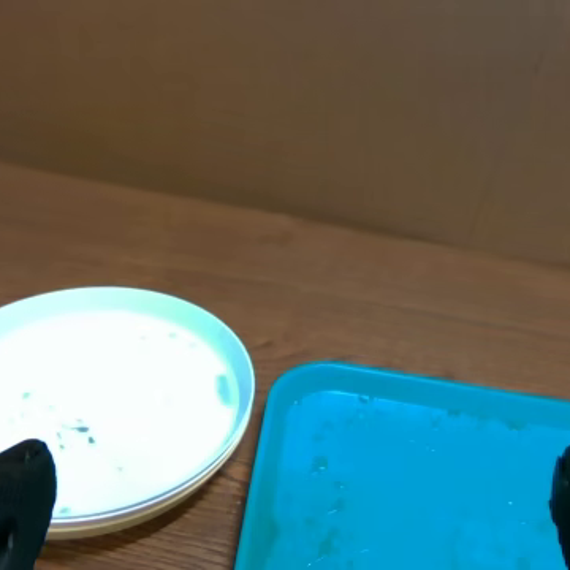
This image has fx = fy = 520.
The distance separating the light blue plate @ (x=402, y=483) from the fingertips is 22.3 centimeters.
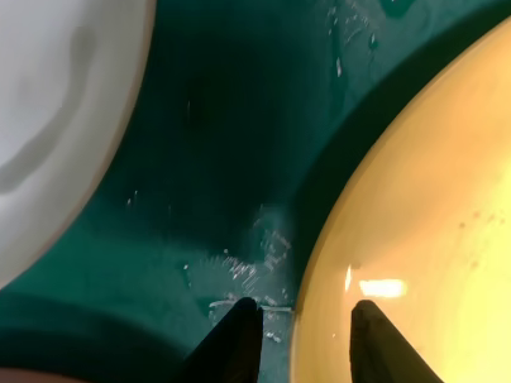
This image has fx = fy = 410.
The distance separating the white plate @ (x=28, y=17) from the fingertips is 8.8 centimeters.
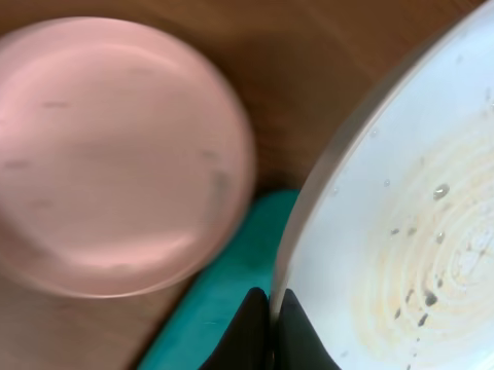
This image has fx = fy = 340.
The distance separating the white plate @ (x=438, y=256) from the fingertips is 6.5 centimeters.
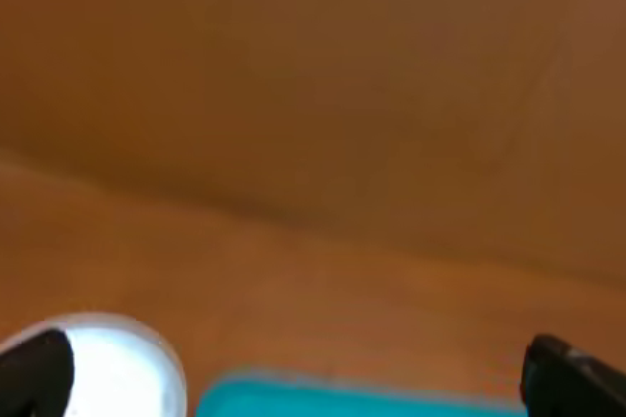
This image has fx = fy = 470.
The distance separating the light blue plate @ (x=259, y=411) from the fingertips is 42.4 centimeters.
